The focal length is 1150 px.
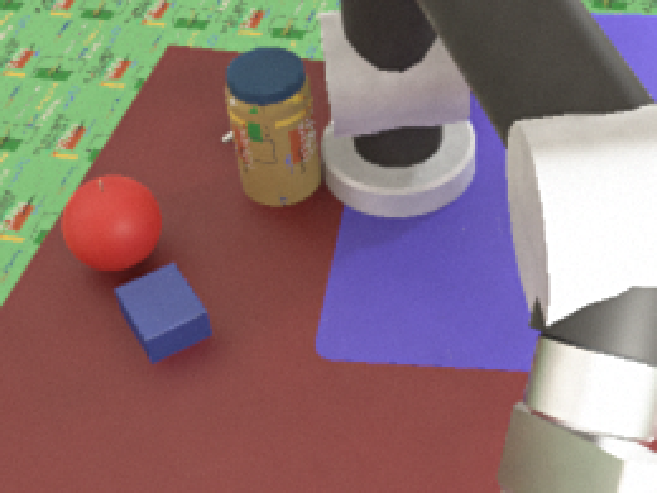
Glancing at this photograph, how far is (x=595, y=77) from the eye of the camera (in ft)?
1.903

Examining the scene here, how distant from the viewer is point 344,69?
917mm

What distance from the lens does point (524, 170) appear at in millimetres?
565

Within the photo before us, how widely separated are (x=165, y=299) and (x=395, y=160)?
0.748ft

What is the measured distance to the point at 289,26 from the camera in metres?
2.560

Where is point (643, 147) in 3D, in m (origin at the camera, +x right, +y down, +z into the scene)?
(0.149, -0.046, 0.534)

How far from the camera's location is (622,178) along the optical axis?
1.735 feet

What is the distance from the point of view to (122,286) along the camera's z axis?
3.077 feet

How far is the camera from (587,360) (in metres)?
0.549

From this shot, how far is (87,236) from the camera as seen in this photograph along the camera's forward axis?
94.4cm

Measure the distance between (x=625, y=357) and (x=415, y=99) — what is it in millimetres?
425

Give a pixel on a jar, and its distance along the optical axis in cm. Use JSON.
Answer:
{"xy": [274, 125], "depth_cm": 95.5}

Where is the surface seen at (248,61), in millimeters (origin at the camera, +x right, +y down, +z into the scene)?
(-67, -155, 965)

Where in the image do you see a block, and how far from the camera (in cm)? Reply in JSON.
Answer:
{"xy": [162, 312], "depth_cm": 91.5}
